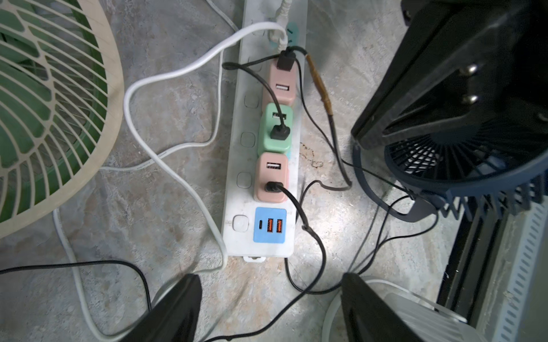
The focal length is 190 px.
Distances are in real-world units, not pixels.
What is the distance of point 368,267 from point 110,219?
29.5cm

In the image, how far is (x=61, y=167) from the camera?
0.157m

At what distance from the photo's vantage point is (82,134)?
16.1cm

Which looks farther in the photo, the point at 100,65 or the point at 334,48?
the point at 334,48

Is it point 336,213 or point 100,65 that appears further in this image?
point 336,213

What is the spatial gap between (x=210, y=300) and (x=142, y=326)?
169mm

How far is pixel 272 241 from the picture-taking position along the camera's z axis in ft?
0.652

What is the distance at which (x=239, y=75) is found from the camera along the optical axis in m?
0.210

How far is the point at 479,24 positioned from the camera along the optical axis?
9.0 cm

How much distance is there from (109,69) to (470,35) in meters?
0.240

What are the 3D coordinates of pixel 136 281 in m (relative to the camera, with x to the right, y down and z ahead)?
(-0.138, 0.104, 0.196)

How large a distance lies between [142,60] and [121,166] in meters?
0.116

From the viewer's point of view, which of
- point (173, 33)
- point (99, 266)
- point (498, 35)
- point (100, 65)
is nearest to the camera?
point (498, 35)

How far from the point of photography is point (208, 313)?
0.677 feet

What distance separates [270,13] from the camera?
22.5 cm

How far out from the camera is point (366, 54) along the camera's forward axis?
0.283 meters

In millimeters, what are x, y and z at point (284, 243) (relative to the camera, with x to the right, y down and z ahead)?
(14, 70, 201)

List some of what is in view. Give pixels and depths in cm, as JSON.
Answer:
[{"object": "strip", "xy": [237, 165], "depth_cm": 19.9}]
